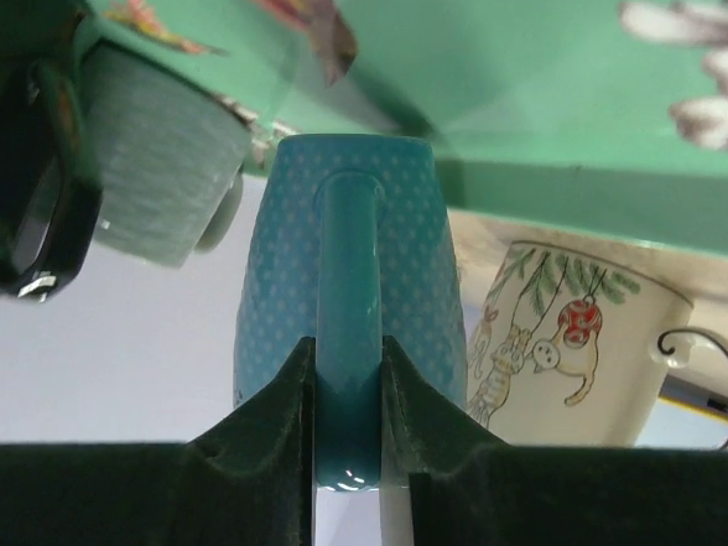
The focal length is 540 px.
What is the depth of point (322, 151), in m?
0.162
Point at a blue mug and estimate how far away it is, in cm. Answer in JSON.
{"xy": [351, 282], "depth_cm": 12.9}
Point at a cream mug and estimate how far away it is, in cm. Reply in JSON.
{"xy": [580, 338], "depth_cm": 25.9}
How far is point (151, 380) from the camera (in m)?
0.517
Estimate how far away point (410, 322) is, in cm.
15.0
